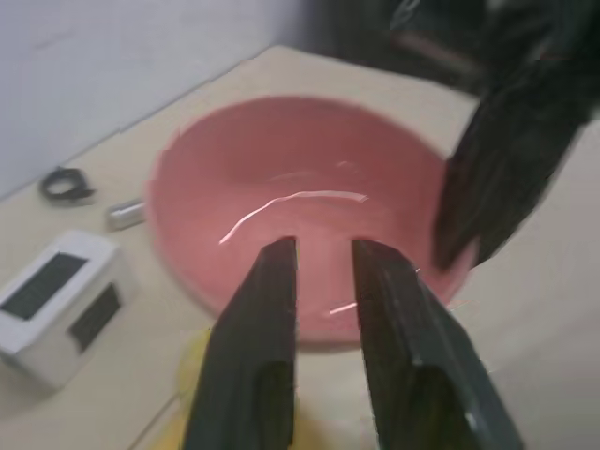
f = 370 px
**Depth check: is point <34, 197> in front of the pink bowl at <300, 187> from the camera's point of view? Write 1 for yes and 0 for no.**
0

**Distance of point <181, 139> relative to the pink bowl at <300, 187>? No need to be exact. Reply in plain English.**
That's roughly 0.07 m.

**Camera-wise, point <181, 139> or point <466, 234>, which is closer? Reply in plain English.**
Closer: point <466, 234>

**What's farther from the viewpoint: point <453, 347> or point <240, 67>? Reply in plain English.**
Point <240, 67>, by depth.

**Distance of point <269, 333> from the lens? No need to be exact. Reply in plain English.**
That's 0.06 m.

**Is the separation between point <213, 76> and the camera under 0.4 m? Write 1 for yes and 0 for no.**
0

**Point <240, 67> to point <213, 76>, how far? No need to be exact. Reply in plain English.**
Looks like 0.09 m.

